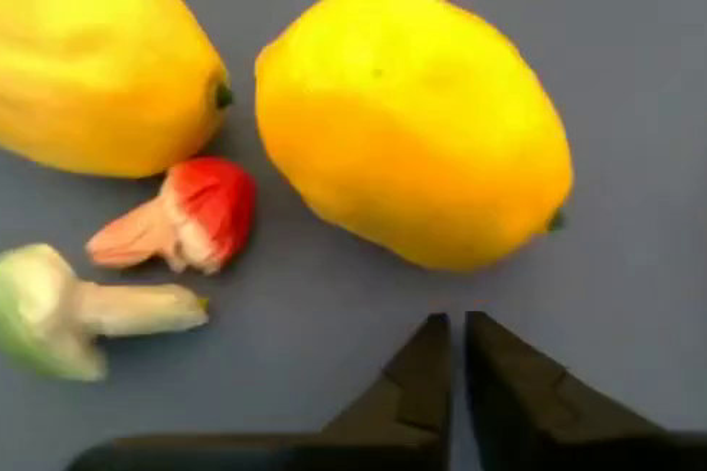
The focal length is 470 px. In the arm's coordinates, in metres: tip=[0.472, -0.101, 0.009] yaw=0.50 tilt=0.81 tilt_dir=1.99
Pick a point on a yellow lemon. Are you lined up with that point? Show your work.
Yellow lemon: pixel (412, 130)
Where the gripper would land if lowered vertically: (444, 345)
Gap right in the picture: about -0.013 m
Gap up in the picture: about 0.020 m
Picture right, in the arm's axes = (cos(yaw), sin(yaw)) = (cos(0.50), sin(0.50)) = (0.878, 0.479)
Picture up, in the arm's axes = (-sin(yaw), cos(yaw)) = (-0.479, 0.878)
Move = gap right * picture right + gap up * picture up = -0.013 * (0.878, 0.479) + 0.020 * (-0.479, 0.878) = (-0.021, 0.011) m
Goal = tip + move = (0.472, -0.101) + (-0.021, 0.011) = (0.451, -0.090) m
Length of the move = sqrt((-0.021)^2 + 0.011^2) = 0.024 m
Lined up (within 0.02 m)? 0.024 >= 0.02, so no
